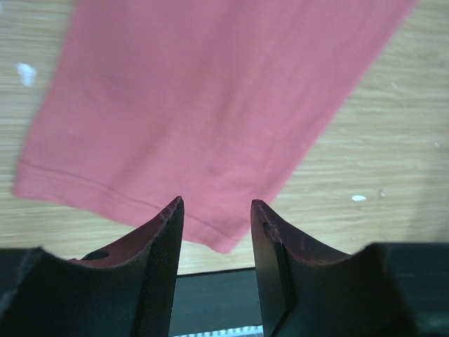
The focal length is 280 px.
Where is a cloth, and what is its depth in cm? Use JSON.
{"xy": [198, 100], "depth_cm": 23.8}
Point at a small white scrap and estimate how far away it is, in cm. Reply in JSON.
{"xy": [27, 73], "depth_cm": 20.5}
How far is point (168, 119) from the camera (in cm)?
24.1
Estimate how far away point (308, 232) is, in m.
0.332
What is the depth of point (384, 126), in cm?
28.6
